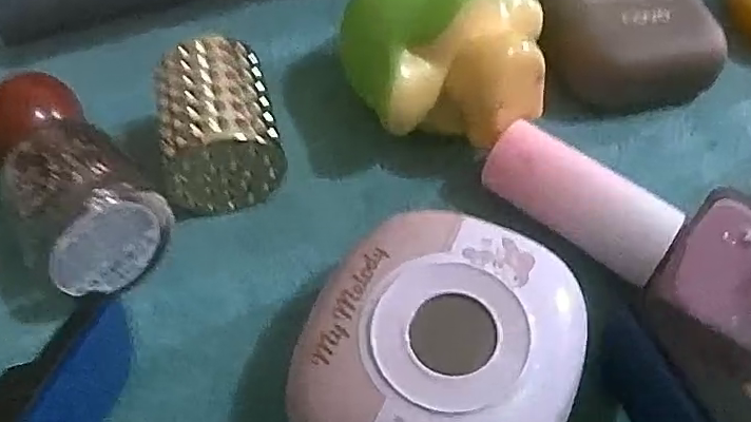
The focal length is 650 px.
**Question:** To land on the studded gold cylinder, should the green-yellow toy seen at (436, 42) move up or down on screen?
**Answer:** Down.

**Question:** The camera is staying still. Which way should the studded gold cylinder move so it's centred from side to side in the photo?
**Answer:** Right.

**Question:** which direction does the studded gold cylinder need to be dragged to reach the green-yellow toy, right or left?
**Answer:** Right.

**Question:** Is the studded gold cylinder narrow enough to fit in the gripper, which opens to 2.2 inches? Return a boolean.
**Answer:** True

